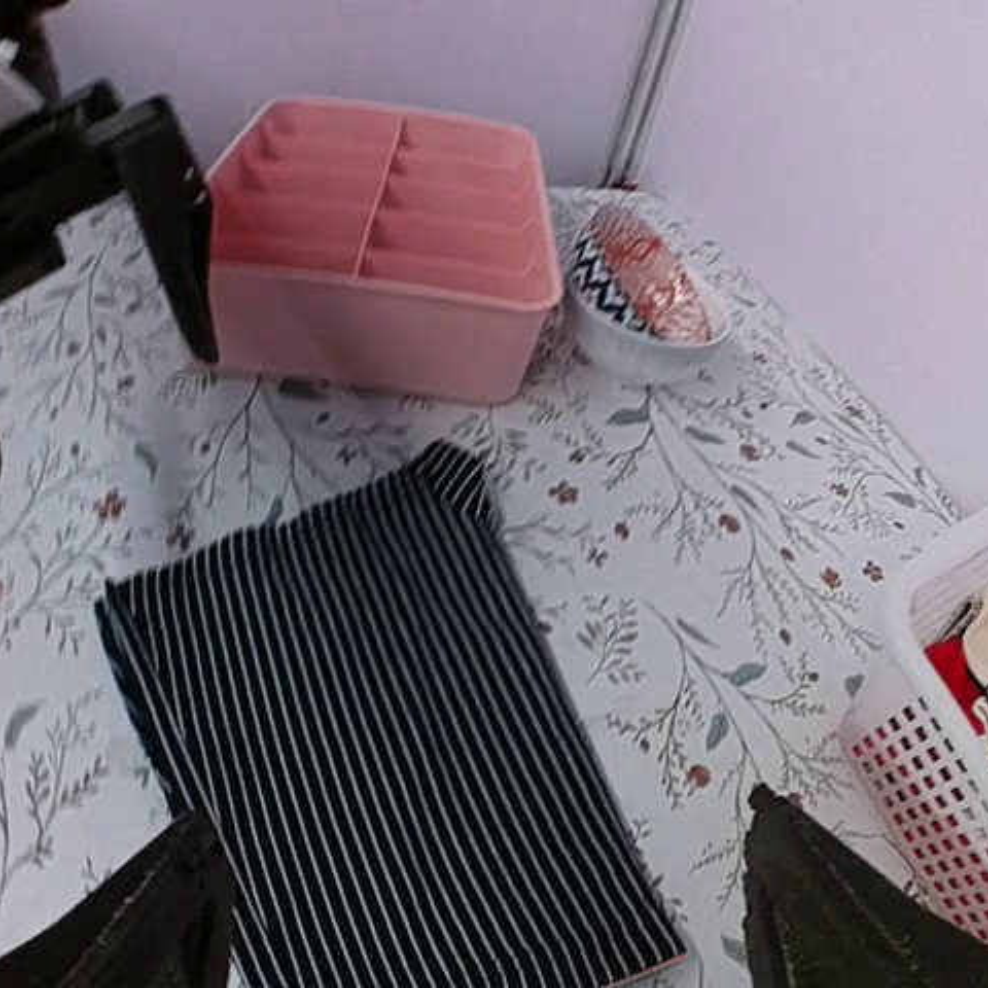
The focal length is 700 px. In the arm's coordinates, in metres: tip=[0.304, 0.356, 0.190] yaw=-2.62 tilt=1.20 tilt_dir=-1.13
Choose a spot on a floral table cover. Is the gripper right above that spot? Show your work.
Floral table cover: at (709, 530)
Going straight down, the gripper lands at: (395, 954)
Error right in the picture ≈ 0.172 m
Error up in the picture ≈ 0.227 m
Picture right, in the arm's axes = (cos(yaw), sin(yaw)) = (cos(-2.62), sin(-2.62)) = (-0.867, -0.498)
Picture up, in the arm's axes = (-sin(yaw), cos(yaw)) = (0.498, -0.867)
Move = error right × picture right + error up × picture up = 0.172 × (-0.867, -0.498) + 0.227 × (0.498, -0.867) = (-0.036, -0.282) m
Goal = tip + move = (0.304, 0.356) + (-0.036, -0.282) = (0.268, 0.074) m
Length of the move = √((-0.036)² + (-0.282)²) = 0.284 m
Lined up (within 0.02 m)? 0.284 ≥ 0.02, so no
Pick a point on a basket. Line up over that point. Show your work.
Basket: at (982, 869)
Going straight down, the gripper lands at: (395, 954)
Error right in the picture ≈ 0.235 m
Error up in the picture ≈ -0.001 m
Picture right, in the arm's axes = (cos(yaw), sin(yaw)) = (cos(-2.62), sin(-2.62)) = (-0.867, -0.498)
Picture up, in the arm's axes = (-sin(yaw), cos(yaw)) = (0.498, -0.867)
Move = error right × picture right + error up × picture up = 0.235 × (-0.867, -0.498) + (-0.001) × (0.498, -0.867) = (-0.204, -0.116) m
Goal = tip + move = (0.304, 0.356) + (-0.204, -0.116) = (0.100, 0.240) m
Length of the move = √((-0.204)² + (-0.116)²) = 0.235 m
Lined up to begin with (within 0.02 m)? 0.235 ≥ 0.02, so no
